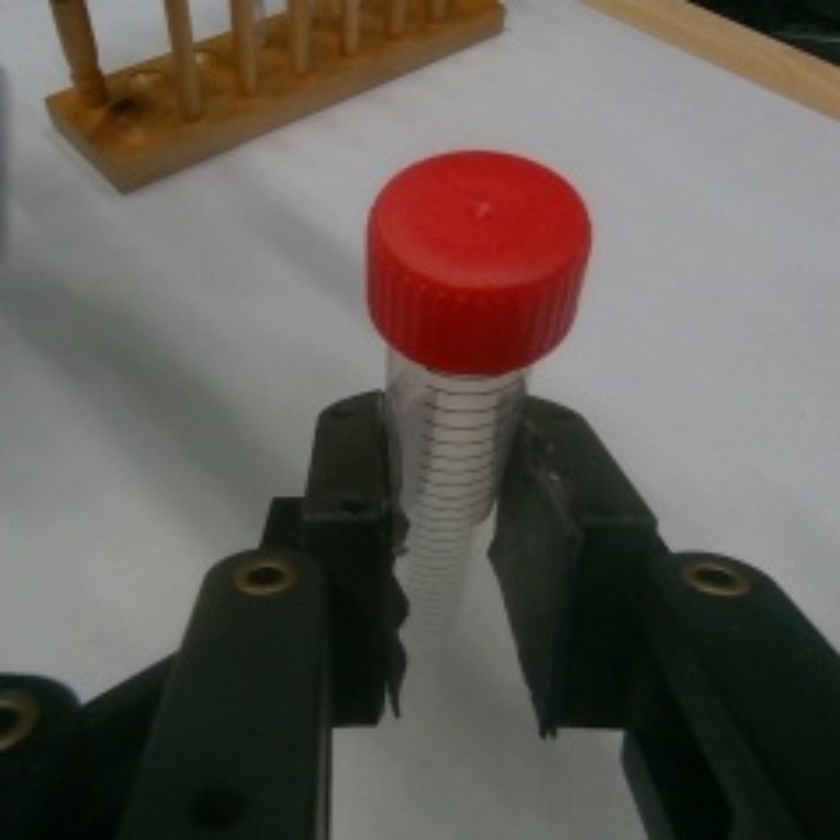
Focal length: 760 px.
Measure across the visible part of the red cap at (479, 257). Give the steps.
Real size ≈ 1.8 cm
Edge pixels: (479, 152), (479, 372)
Size in the image = 372 - 152 = 220 px
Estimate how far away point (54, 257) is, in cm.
30.4
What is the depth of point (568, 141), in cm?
36.4
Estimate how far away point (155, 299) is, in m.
0.29
